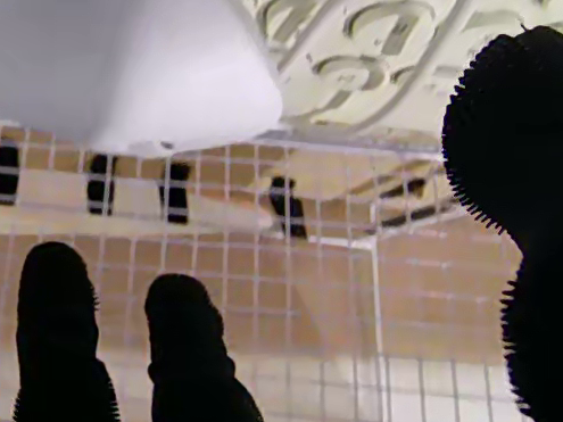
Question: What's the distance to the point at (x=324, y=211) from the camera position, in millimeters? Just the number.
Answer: 487

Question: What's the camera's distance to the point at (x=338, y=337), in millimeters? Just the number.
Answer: 468

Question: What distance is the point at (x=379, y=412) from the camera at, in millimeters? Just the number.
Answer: 464

